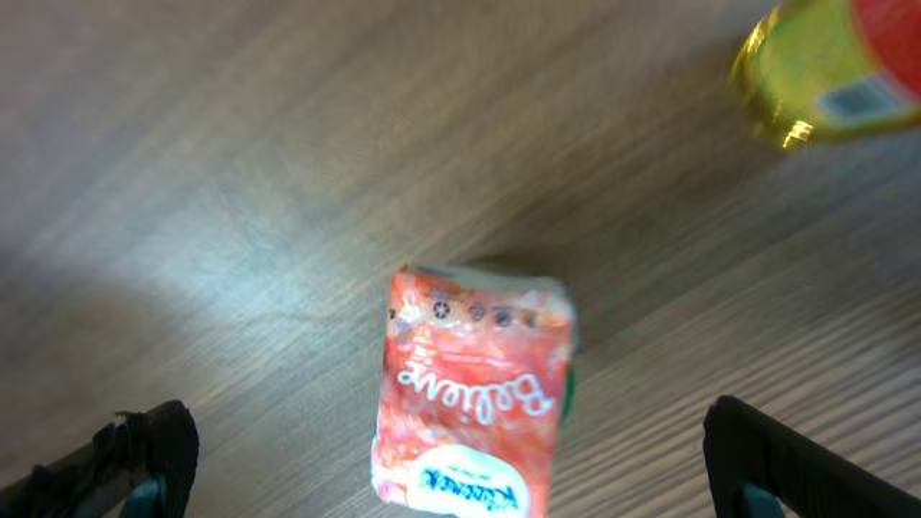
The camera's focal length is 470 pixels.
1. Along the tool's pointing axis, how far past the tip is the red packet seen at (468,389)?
3.0 centimeters
